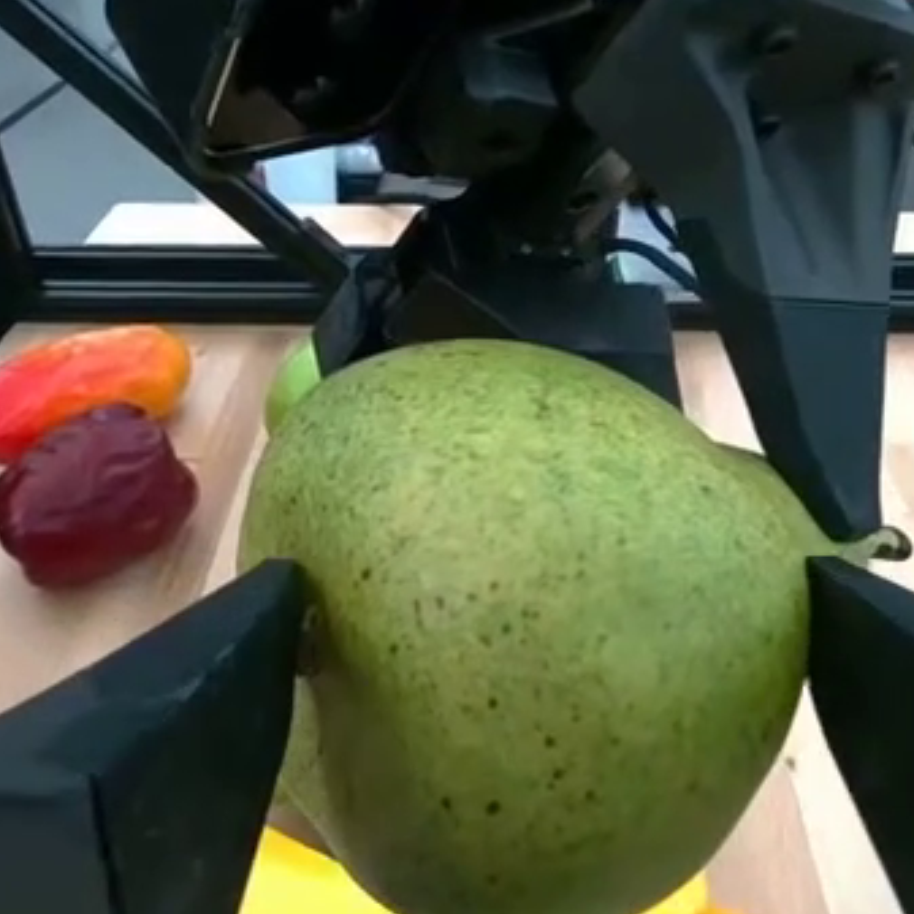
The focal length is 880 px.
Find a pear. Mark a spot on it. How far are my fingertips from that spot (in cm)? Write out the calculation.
Where the fingertips would meet: at (544, 590), depth ≈ 10.9 cm
Pear: at (549, 549), depth ≈ 9.2 cm
Ahead = object depth − fingertip depth = 9.2 − 10.9 = -1.7 cm
Right of the fingertips ≈ -0.1 cm
Down from the fingertips ≈ -0.7 cm
Total distance = √(ahead² + right² + down²) = √((-1.7)² + (-0.1)² + (-0.7)²) = 1.8 cm
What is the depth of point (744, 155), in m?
0.123
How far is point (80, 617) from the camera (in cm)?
37.1
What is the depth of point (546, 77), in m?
0.156
